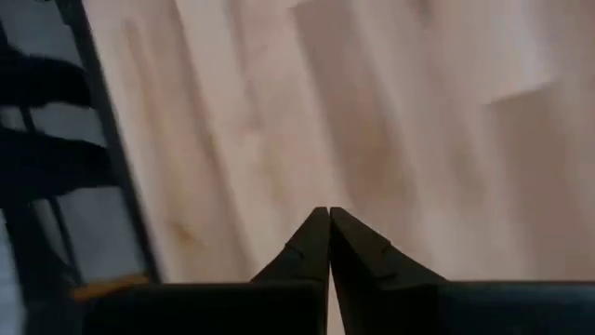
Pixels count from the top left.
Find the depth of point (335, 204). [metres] 0.214 metres
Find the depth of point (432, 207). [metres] 0.193 metres
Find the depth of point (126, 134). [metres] 0.267 metres
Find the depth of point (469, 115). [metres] 0.181 metres
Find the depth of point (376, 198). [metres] 0.204 metres
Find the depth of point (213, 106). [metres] 0.236 metres
